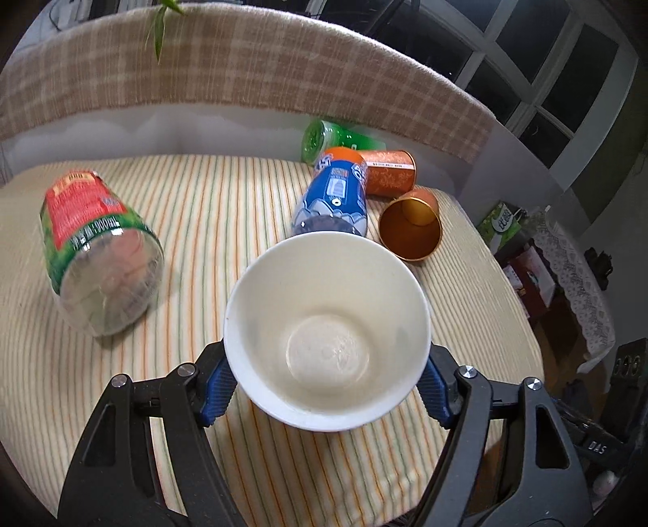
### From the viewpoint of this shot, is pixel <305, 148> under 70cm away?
yes

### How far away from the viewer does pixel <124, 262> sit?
10.6cm

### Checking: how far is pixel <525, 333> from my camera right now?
28.4cm

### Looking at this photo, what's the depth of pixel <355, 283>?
11.5cm

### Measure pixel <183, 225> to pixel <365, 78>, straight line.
29.0cm

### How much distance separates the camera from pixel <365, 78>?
27.2cm

